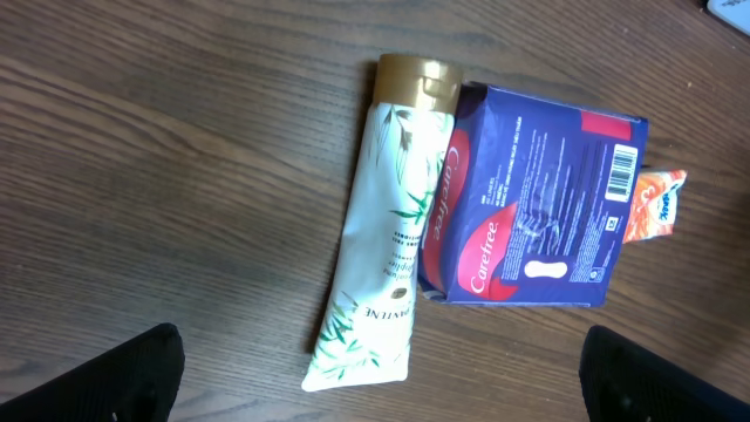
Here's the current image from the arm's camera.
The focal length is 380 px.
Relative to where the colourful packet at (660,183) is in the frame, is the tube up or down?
down
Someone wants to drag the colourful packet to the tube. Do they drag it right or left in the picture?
left
